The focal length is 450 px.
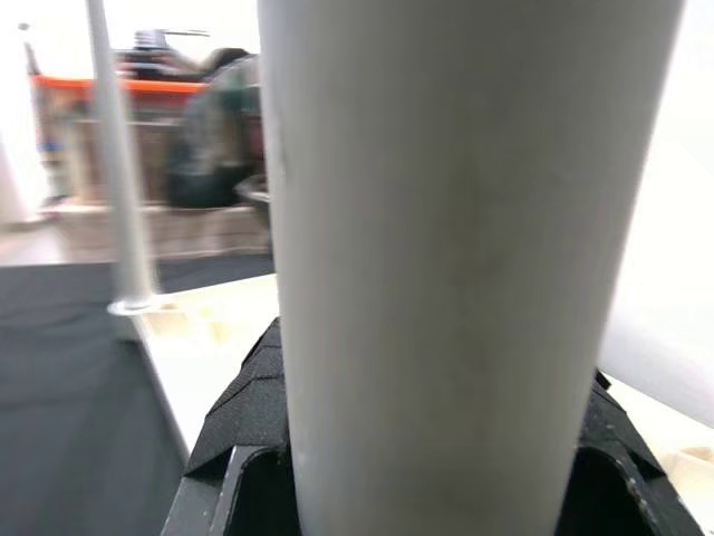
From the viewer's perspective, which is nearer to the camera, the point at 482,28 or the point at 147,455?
the point at 482,28

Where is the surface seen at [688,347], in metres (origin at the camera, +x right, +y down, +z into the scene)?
(0.303, 0.080, 0.409)

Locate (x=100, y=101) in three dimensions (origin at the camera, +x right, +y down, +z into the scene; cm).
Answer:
(-25.7, -16.0, 45.2)

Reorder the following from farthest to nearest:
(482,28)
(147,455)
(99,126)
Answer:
(99,126)
(147,455)
(482,28)

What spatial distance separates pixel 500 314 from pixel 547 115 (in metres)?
0.020

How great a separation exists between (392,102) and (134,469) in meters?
0.409

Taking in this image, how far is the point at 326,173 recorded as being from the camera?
0.045 m

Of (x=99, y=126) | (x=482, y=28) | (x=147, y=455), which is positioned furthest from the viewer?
(x=99, y=126)

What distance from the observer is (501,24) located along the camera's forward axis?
3.8 cm

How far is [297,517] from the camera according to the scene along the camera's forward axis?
65 millimetres

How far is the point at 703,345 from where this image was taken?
397 millimetres

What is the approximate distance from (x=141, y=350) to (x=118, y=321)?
0.042 m

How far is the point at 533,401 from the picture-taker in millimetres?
52

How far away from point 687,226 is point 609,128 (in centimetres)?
46.1

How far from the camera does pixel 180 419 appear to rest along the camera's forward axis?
0.362m

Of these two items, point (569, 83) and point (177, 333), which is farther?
point (177, 333)

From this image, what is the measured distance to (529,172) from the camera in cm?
4.2

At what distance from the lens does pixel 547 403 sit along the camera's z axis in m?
0.053

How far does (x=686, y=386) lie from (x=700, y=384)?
0.013 m

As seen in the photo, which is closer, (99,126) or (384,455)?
(384,455)

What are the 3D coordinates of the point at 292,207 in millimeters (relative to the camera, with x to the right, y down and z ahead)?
(-7, -6, 49)

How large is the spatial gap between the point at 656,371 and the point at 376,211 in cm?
50.4

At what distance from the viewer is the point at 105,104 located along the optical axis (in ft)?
1.490
